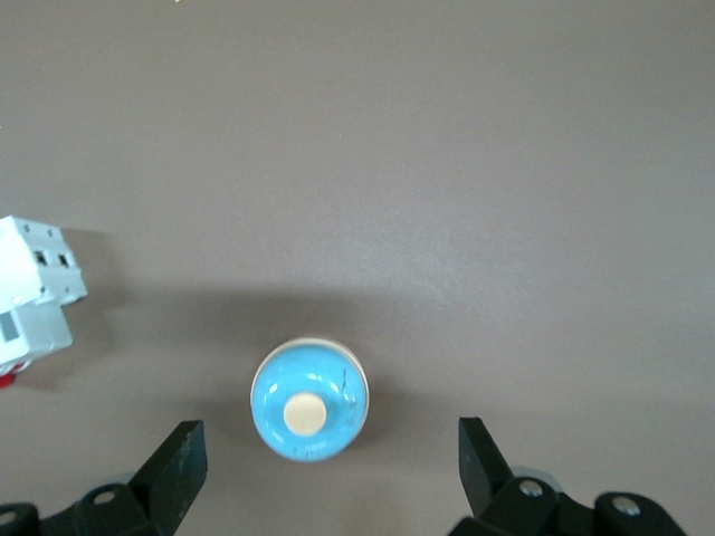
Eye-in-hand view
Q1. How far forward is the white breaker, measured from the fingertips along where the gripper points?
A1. Roughly 0.054 m

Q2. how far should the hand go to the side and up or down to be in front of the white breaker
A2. Left by 0.145 m, then up by 0.052 m

